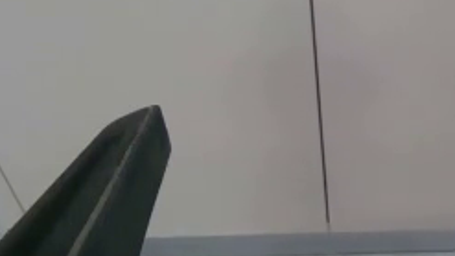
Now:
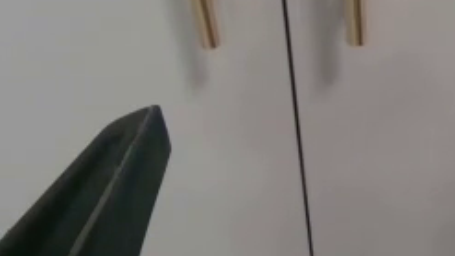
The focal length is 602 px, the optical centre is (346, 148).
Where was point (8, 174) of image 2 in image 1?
[114, 11]
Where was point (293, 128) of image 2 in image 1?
out of view
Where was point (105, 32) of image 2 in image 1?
out of view
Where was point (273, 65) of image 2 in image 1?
out of view
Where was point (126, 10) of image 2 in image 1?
out of view
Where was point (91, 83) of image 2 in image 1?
out of view
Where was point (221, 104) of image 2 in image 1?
out of view
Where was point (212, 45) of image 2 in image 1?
out of view
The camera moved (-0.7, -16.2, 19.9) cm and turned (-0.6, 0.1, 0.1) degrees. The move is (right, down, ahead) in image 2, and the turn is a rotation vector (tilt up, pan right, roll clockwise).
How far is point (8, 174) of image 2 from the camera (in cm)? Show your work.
Match in image 1: (114, 11)
Lens distortion: small
With the camera's turn undone = (114, 11) rotated by (0.6, -0.1, -0.1) degrees = (112, 5)
Disparity in y = 5 - 174 = -169 px
Pixels from centre = 5 - 148 = -143 px
Depth = (focal length * move down - pixels from centre * move ahead) / disparity = (602 * (-16.2) - (-143) * 19.9) / (-169) = (-9752.4 - (-2845.7)) / (-169) = -6906.7 / (-169) = 40.9 cm
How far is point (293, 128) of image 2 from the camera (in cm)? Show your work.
Match in image 1: out of view, so can't triangulate
Estimated depth ≈ 39.0 cm
